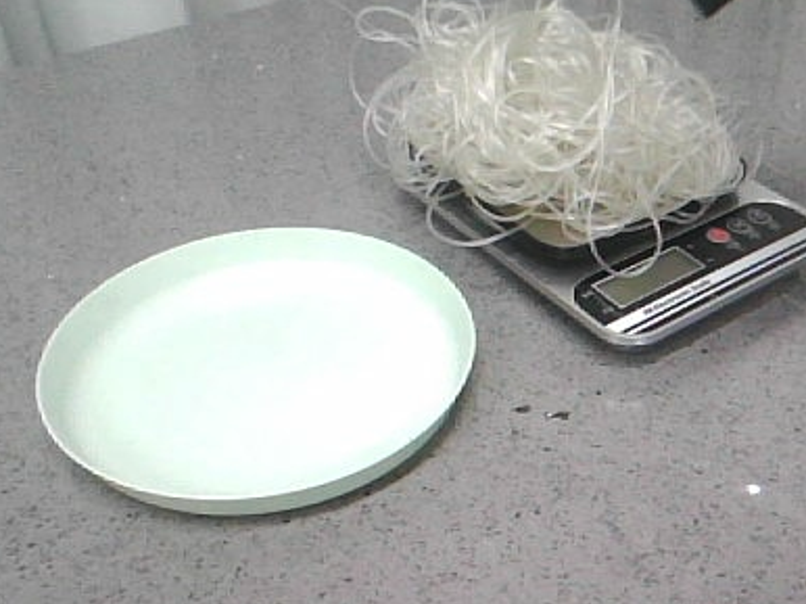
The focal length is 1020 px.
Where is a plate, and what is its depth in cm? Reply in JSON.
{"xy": [255, 366], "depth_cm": 45.8}
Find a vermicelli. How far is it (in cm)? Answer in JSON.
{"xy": [552, 103], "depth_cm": 45.7}
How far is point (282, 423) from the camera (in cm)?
43.1
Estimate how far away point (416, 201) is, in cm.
56.9
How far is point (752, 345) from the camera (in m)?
0.478
